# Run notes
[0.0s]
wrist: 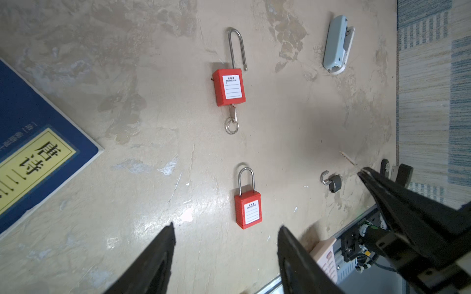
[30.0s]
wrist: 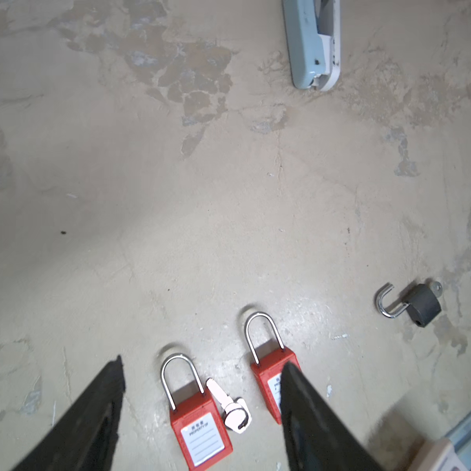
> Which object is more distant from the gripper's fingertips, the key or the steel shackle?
key
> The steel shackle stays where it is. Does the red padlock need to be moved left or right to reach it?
left
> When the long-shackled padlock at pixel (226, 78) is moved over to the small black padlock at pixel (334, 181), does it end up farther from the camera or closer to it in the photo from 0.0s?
farther
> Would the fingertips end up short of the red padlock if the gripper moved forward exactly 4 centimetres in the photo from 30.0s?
yes
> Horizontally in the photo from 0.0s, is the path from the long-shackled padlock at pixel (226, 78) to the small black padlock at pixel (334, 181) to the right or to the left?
right
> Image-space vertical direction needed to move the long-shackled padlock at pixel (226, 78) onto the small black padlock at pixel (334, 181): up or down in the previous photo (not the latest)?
down
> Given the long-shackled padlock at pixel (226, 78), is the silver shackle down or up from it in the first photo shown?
down
